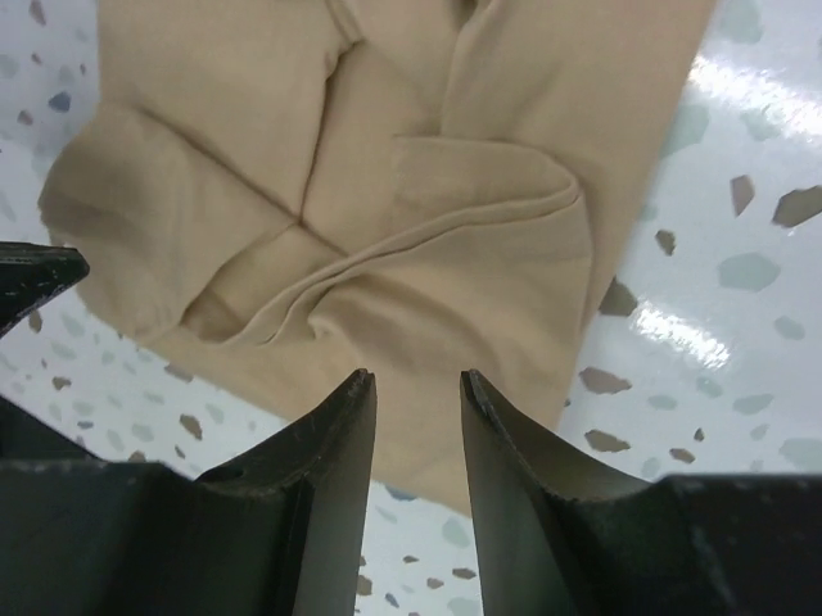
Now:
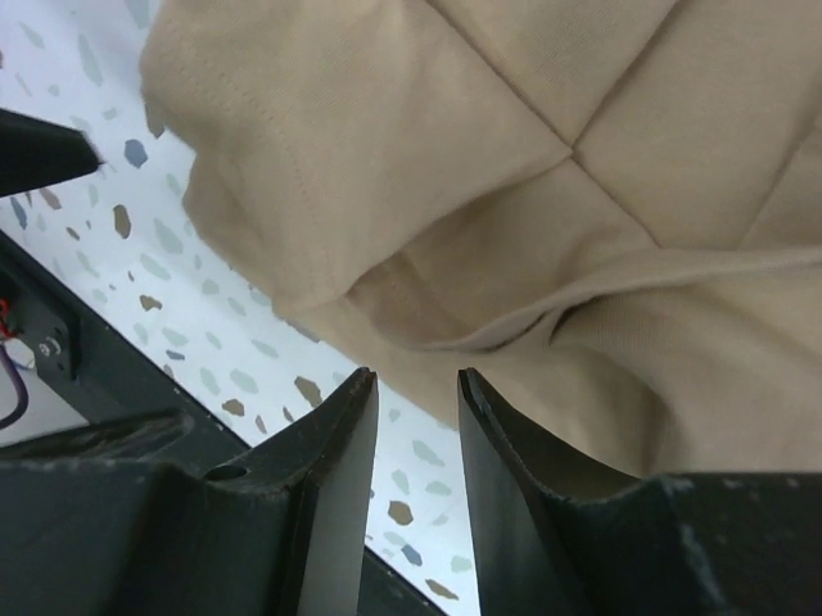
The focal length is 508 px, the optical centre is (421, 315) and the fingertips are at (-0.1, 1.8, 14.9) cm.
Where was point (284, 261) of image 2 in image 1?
[140, 308]
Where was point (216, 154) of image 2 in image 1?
[94, 253]
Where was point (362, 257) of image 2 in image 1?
[185, 296]
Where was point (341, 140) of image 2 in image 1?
[165, 231]
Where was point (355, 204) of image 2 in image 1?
[176, 266]
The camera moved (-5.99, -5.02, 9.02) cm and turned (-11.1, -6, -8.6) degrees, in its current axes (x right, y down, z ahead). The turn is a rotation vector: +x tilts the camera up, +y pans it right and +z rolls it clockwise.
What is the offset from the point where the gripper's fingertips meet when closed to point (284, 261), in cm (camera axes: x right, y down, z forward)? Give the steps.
In image 1: (140, 308)
Lens distortion: small
Without the rotation = (140, 308) rotated by (11.1, 6, 8.6) degrees = (210, 174)
Shift in y = 174 − 261 = -87 px
Pixels from centre = 174 − 315 = -141 px
Depth = (focal length × move down − pixels from centre × move ahead) ÷ shift = (508 × (-5.02) − (-141) × 9.02) ÷ (-87) = (-2550.16 − (-1271.82)) ÷ (-87) = -1278.34 ÷ (-87) = 14.7 cm
Right of the camera = (x − centre x) × depth ÷ focal length = (284 − 421) × 14.7 ÷ 508 = -4.0 cm
Down from the camera = (y − centre y) × depth ÷ focal length = (261 − 315) × 14.7 ÷ 508 = -1.6 cm
From the fingertips = (right, down, depth) − fingertips = (-4.0, -1.6, 14.7) − (-0.1, 1.8, 14.9) = (-3.9, -3.4, -0.2) cm
Between the fingers? no
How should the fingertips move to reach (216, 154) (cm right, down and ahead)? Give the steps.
In image 1: (94, 253)
Lens distortion: too large to triangulate
Depth by eye ≈ 15.3 cm
Right of the camera = (x − centre x) × depth ÷ focal length = (216 − 421) × 15.3 ÷ 508 = -6.2 cm
Down from the camera = (y − centre y) × depth ÷ focal length = (154 − 315) × 15.3 ÷ 508 = -4.8 cm
From the fingertips = (right, down, depth) − fingertips = (-6.2, -4.8, 15.3) − (-0.1, 1.8, 14.9) = (-6.1, -6.6, 0.4) cm
Between the fingers? no
